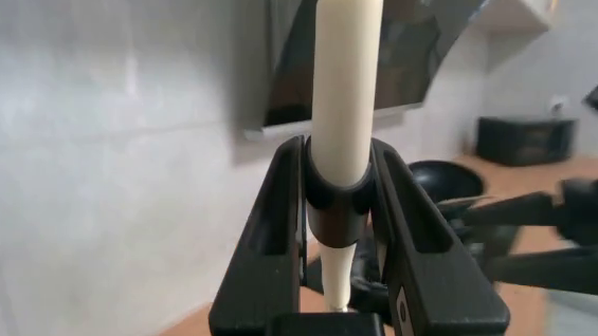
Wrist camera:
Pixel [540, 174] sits 59 inches from the camera.
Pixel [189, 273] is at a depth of 31 inches.
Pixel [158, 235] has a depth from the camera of 28 inches.
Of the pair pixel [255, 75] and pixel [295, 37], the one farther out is pixel [255, 75].
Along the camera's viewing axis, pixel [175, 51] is 27 inches out.
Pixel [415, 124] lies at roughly 55 inches from the camera.
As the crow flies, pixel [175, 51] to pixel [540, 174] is 62 inches.
